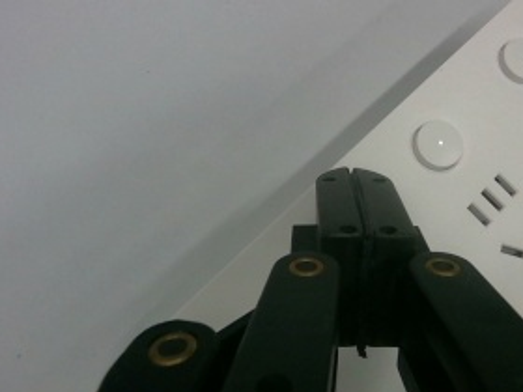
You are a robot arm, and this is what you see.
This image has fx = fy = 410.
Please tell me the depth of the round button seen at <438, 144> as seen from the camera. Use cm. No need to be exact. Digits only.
12

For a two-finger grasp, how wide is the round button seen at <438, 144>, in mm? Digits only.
15

